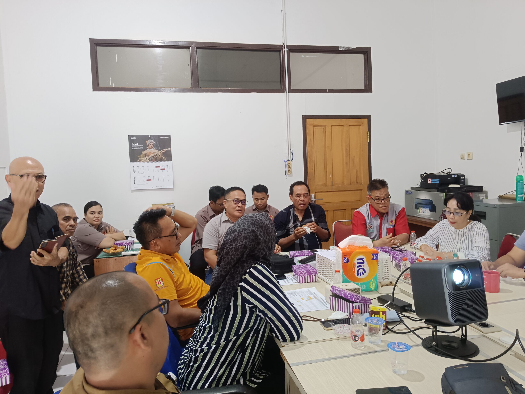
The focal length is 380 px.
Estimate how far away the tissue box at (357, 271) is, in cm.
194.5
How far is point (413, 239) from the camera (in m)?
2.807
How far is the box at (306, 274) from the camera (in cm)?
226.6
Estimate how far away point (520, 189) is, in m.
3.448
